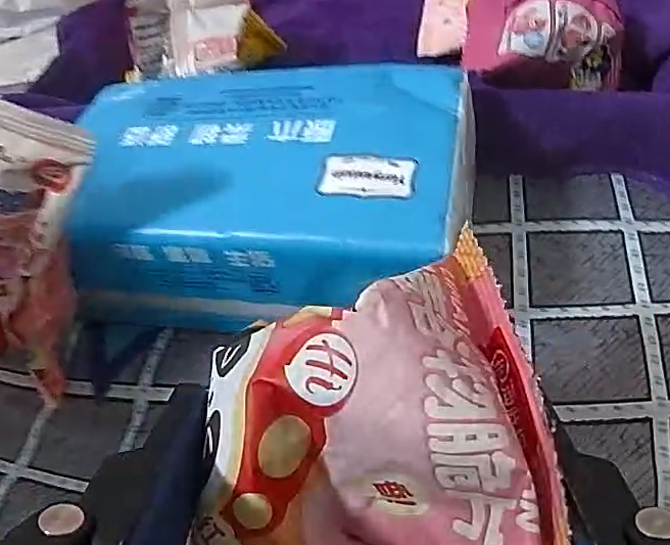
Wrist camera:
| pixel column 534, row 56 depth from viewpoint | 8.4 inches |
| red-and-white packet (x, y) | column 9, row 259 |
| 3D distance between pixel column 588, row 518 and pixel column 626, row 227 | 6.6 inches |
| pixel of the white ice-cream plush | no white ice-cream plush in this image |
